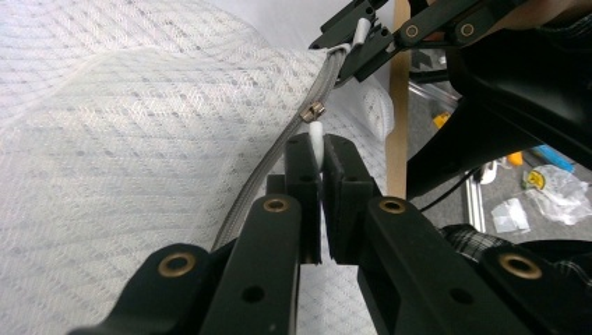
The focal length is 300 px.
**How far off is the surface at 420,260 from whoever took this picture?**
Close to 2.3 in.

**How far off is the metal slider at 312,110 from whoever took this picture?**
Close to 4.7 in.

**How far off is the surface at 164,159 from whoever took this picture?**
Close to 5.1 in.

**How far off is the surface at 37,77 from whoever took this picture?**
Close to 5.2 in.

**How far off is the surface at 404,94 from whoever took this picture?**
Close to 9.4 in.

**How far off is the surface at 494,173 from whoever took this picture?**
Close to 46.6 in.

